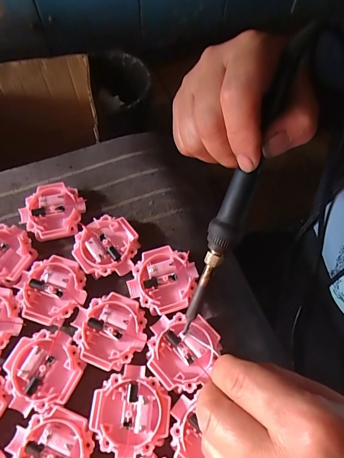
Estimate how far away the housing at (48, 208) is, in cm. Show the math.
Edges: (18, 211), (85, 211)
Physical span across the view ≈ 6.0 cm
Apparent span = 85 - 18 = 67 px
Focal length ≈ 330 px
Distance = focal length * physical span / apparent span = 330 * 6.0 / 67 = 29.6 cm
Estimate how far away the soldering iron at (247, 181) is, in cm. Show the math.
Edges: (316, 19), (182, 333)
Physical span across the view ≈ 21.8 cm
Apparent span = sqrt((316 - 182)^2 + (333 - 19)^2) = 341 px
Distance = focal length * physical span / apparent span = 330 * 21.8 / 341 = 21.1 cm
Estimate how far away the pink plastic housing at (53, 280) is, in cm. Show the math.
Edges: (52, 255), (51, 325)
Physical span across the view ≈ 5.5 cm
Apparent span = sqrt((52 - 51)^2 + (325 - 255)^2) = 70 px
Distance = focal length * physical span / apparent span = 330 * 5.5 / 70 = 25.9 cm
